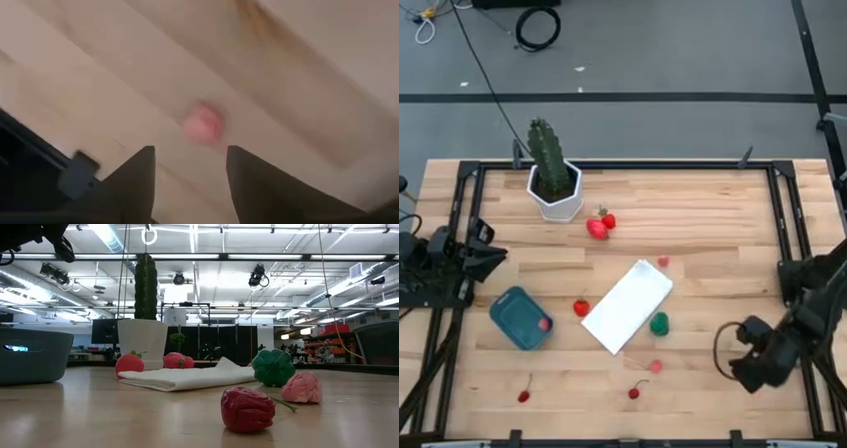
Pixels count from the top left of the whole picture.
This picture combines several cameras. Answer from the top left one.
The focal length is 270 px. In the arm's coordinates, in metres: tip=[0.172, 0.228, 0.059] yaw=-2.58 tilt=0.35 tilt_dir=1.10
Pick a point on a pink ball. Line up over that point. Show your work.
Pink ball: pixel (202, 123)
Spot straight below the gripper: (223, 76)
Error right in the image ≈ -0.012 m
Error up in the image ≈ -0.037 m
Image right, in the arm's axes = (cos(yaw), sin(yaw)) = (cos(-2.58), sin(-2.58)) = (-0.846, -0.533)
Image up, in the arm's axes = (-sin(yaw), cos(yaw)) = (0.533, -0.846)
Move = error right * image right + error up * image up = -0.012 * (-0.846, -0.533) + (-0.037) * (0.533, -0.846) = (-0.010, 0.038) m
Target = tip + move = (0.172, 0.228) + (-0.010, 0.038) = (0.162, 0.266) m
Distance to move = sqrt((-0.010)^2 + 0.038^2) = 0.039 m
Lined up before moving (within 0.02 m)? 0.039 >= 0.02, so no
